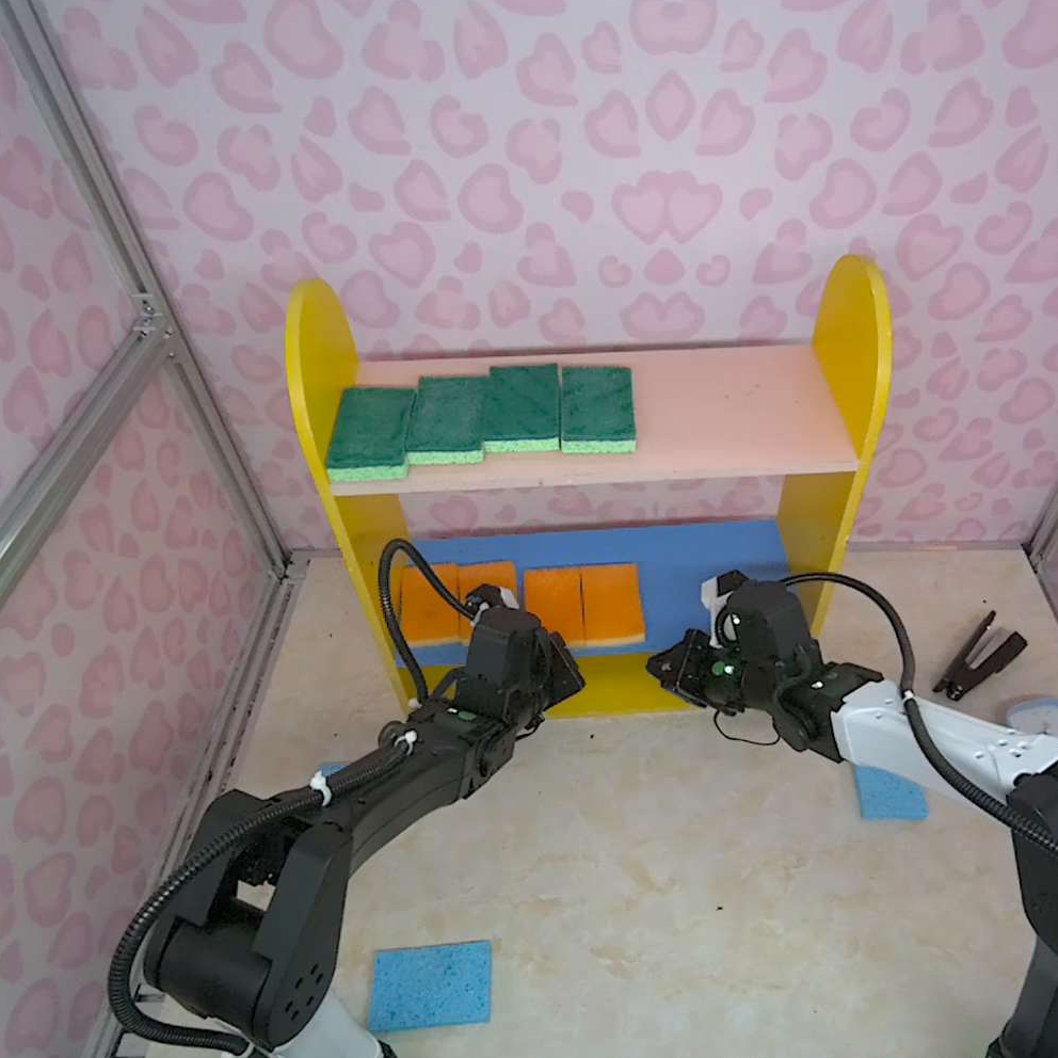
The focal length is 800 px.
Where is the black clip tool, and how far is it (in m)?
(963, 675), 1.050 m
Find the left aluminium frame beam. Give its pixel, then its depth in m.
(105, 404), 0.826 m
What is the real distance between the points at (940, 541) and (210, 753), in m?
1.112
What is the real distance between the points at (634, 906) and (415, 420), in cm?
56.3
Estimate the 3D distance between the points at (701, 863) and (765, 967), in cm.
12.9
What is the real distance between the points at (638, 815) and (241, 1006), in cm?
56.1
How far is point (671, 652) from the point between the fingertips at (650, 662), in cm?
4.2
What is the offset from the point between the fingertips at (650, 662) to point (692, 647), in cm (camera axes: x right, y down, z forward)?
3.9, -2.1, -10.2
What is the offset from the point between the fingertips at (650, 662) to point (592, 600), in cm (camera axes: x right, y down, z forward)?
-6.7, -7.2, 5.7
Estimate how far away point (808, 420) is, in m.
0.782
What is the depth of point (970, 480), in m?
1.176
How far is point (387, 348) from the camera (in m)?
1.010
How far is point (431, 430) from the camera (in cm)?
74.3
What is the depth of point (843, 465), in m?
0.748
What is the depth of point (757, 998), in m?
0.823
